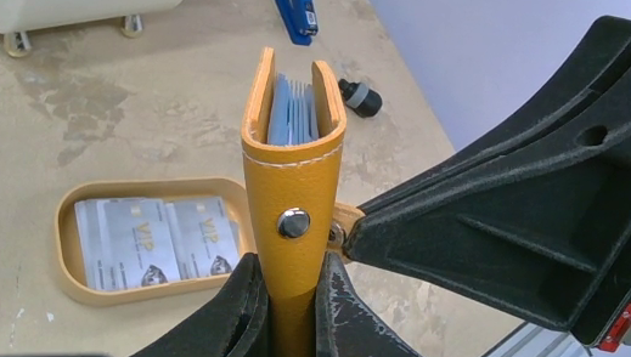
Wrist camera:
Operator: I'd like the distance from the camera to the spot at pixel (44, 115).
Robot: approximately 50.1cm
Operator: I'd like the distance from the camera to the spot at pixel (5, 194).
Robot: approximately 45.0cm
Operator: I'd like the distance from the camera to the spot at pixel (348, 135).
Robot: approximately 71.8cm
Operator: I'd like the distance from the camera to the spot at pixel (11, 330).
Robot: approximately 40.8cm
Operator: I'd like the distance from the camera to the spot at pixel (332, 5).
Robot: approximately 83.9cm
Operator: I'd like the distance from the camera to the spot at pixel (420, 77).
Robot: approximately 88.3cm
